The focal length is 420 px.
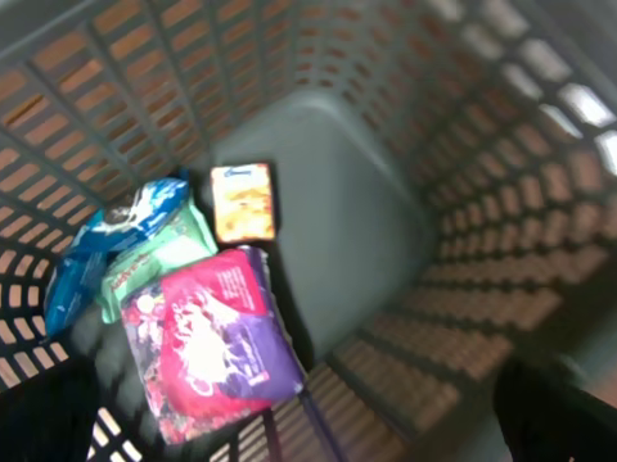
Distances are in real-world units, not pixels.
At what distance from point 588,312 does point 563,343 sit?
0.068 ft

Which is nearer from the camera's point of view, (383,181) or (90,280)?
(90,280)

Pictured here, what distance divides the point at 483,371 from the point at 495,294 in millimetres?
75

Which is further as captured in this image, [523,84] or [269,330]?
[269,330]

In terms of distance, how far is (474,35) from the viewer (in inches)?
10.75

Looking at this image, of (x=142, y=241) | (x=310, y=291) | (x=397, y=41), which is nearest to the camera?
(x=397, y=41)

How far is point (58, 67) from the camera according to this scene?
0.732ft

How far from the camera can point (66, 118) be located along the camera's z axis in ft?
0.839

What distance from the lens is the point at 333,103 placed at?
443mm

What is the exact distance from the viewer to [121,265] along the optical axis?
359mm

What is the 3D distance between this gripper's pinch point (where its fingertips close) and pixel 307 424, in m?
0.223

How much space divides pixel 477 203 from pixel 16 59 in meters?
0.345

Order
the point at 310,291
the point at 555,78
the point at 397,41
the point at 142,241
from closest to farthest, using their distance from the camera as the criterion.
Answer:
the point at 555,78 < the point at 397,41 < the point at 142,241 < the point at 310,291

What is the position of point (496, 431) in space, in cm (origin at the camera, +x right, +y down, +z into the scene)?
(7.5, 8.0, 16.7)

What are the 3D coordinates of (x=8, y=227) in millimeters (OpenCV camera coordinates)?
(-223, -2, 300)

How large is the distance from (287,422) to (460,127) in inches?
10.55

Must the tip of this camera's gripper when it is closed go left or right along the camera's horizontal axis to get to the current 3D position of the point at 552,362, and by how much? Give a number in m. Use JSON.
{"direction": "right", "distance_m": 0.106}

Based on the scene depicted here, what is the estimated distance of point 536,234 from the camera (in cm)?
29.0

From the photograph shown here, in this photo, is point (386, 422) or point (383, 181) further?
point (383, 181)

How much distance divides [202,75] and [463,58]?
189mm

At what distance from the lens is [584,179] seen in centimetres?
26.0

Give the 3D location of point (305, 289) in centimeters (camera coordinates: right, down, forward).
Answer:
(-0.4, 5.7, 40.6)

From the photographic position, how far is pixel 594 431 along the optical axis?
0.066 metres

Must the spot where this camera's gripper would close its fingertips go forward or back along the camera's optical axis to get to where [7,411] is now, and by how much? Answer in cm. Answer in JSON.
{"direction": "back", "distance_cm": 3.0}

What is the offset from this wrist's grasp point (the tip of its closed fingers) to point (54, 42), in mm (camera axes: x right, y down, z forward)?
(-128, -131, 115)

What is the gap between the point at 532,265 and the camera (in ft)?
0.874

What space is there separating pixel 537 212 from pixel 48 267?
1.348ft
